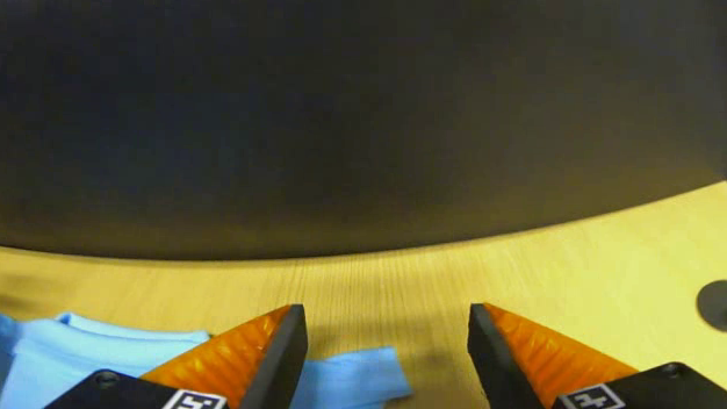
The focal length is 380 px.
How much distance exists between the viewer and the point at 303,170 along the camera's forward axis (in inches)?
7.29

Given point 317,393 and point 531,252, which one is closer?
point 317,393

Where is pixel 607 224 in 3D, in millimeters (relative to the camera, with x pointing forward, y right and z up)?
(221, 169, -23)

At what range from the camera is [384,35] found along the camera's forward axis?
0.13 meters

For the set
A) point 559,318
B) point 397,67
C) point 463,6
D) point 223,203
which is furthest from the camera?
point 223,203

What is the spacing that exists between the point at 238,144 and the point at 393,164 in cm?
7.7

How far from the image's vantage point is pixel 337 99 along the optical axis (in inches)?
6.10

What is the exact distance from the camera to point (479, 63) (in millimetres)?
144

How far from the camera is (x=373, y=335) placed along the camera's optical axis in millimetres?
191

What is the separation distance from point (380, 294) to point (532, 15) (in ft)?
0.60

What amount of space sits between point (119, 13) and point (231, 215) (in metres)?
0.14

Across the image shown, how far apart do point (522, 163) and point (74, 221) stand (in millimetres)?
306

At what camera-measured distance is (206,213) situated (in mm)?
207

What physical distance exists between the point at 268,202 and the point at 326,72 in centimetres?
9.1

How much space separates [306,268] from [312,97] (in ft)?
0.43

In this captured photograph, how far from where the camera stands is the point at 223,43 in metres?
0.13

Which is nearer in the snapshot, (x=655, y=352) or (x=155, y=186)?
(x=655, y=352)

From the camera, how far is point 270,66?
141 millimetres

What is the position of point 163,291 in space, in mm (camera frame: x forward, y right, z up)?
(228, -139, -74)

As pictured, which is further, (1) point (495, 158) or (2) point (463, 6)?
(1) point (495, 158)

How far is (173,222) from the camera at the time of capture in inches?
8.44

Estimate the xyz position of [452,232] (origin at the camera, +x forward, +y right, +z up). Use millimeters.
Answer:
(230, 55, -21)

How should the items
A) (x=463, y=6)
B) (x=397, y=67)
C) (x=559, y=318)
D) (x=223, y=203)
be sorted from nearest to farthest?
(x=463, y=6), (x=397, y=67), (x=559, y=318), (x=223, y=203)
